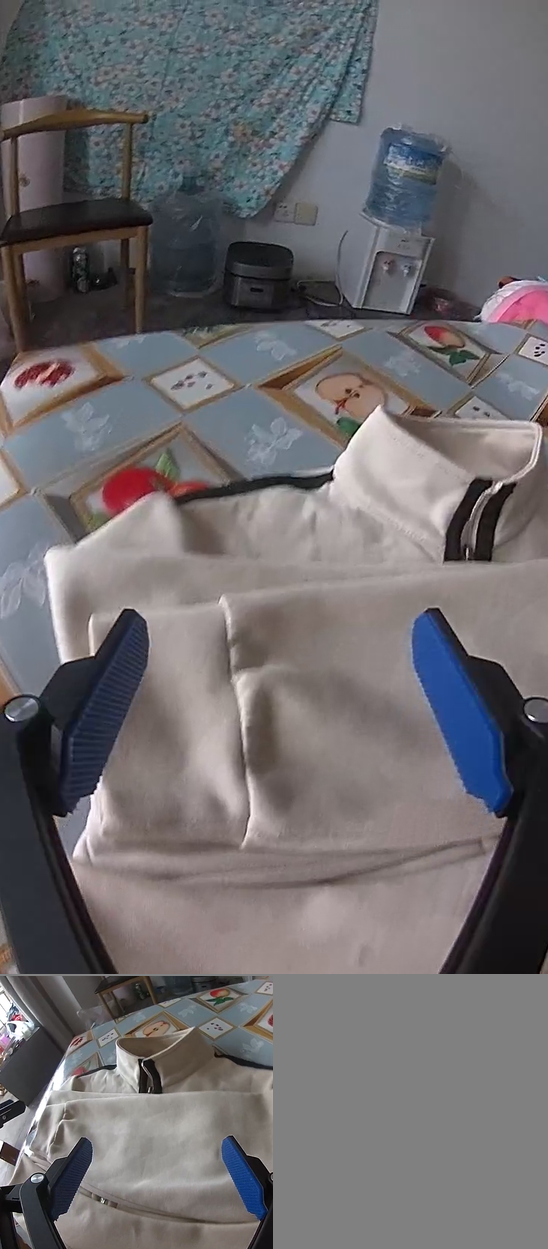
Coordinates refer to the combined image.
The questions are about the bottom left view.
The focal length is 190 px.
The camera is separated from the cream zip-collar jacket at (182, 1134) by 235 millimeters.
The real-world distance between the patterned table at (267, 1026) and the point at (227, 1098) is approximately 190 millimeters.
The point at (140, 1157) and the cream zip-collar jacket at (182, 1134) sit about 63 millimeters from each other.
The point at (104, 1203) and the point at (90, 1166) are 65 millimeters apart.
Between the point at (177, 1193) and the point at (90, 1166), the nearer to the camera turns out to be the point at (177, 1193).
Comparing the patterned table at (267, 1026) with the point at (227, 1098), the object at greater depth is the patterned table at (267, 1026).
